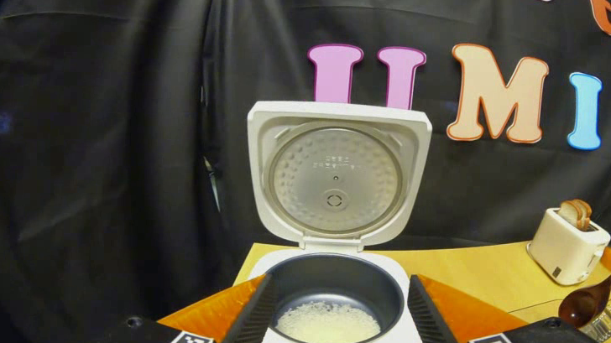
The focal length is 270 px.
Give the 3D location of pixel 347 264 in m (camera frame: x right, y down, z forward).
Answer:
(0.062, 0.166, 0.393)

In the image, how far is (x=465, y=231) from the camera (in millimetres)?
698

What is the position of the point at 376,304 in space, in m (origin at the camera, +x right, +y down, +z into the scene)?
(0.105, 0.243, 0.370)

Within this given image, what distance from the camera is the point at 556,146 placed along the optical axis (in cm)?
53.4

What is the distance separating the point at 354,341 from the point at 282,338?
15.8 cm

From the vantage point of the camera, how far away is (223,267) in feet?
2.536

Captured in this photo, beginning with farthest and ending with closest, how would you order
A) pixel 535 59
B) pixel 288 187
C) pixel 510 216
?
1. pixel 510 216
2. pixel 535 59
3. pixel 288 187

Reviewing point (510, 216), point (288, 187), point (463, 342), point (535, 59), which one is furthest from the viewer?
point (510, 216)

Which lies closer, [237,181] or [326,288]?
[326,288]

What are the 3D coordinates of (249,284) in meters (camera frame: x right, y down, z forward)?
(-0.033, 0.071, 0.135)

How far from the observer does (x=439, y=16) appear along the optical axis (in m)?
0.517

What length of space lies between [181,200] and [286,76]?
446 mm

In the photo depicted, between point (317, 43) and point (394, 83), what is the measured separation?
9.20 inches

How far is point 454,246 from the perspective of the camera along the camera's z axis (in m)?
0.716

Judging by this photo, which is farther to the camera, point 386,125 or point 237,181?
point 237,181

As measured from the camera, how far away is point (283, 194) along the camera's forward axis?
1.219 ft

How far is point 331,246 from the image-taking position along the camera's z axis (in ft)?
1.335

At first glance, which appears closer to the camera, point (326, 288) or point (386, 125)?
point (386, 125)

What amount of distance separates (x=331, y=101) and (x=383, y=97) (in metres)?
0.133

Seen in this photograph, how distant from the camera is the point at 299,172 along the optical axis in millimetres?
351

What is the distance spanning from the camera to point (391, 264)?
0.375m

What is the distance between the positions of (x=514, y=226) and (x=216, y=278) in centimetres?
96.9

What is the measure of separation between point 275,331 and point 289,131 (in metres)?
0.266
